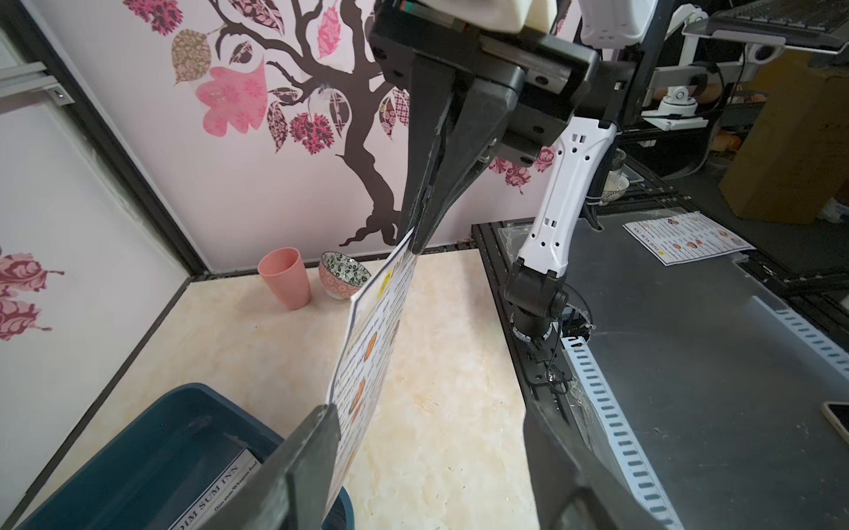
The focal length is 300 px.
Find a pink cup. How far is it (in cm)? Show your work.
Location: (281, 269)
Edges: (272, 252), (306, 303)
Span in pixels = sqrt((306 - 272)^2 + (303 - 252)^2) = 61 px
Actual span: about 12.0 cm
Distance from the camera = focal length * actual span / span in pixels = 300 * 12.0 / 61 = 59.0 cm
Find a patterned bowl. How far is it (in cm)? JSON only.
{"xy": [343, 274], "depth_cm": 63.7}
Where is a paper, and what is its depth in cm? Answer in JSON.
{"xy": [685, 238], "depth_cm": 69.7}
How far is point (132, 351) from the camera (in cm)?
62.0
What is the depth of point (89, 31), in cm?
50.2
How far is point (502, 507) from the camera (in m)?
0.364
